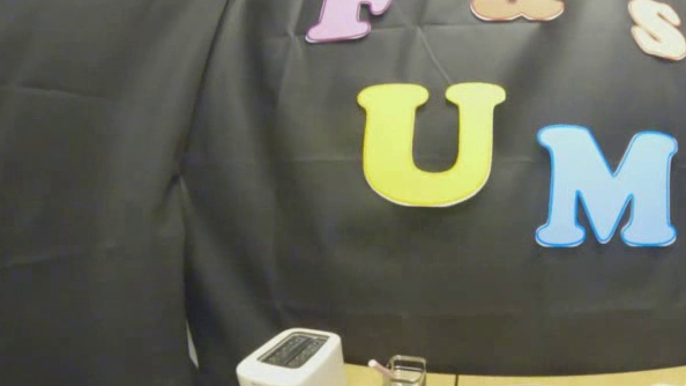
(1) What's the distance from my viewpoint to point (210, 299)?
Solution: 105.9cm
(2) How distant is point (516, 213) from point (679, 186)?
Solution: 45.9cm
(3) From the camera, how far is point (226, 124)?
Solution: 105.2cm
